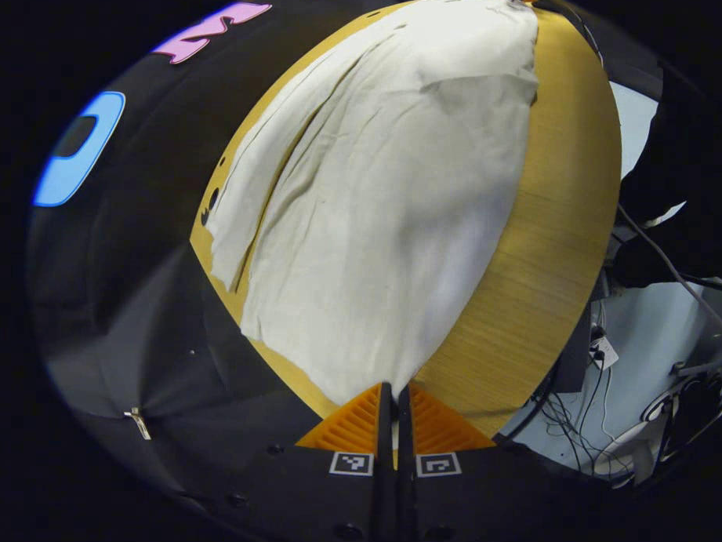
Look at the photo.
farther from camera (the spot at pixel (412, 394) vs the spot at pixel (201, 193)) ... The spot at pixel (201, 193)
the spot at pixel (440, 127) distance to camera ... 12.6 centimetres
estimated depth of the spot at pixel (563, 275) ... 9.0 centimetres
